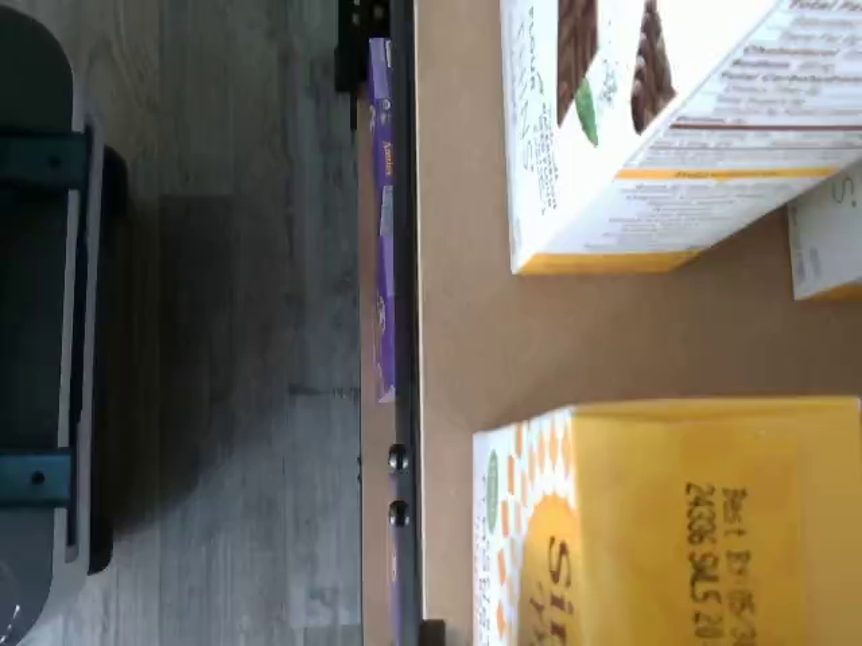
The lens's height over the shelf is 25 cm.
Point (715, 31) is 14 cm above the shelf.
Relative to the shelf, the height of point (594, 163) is 9 cm.
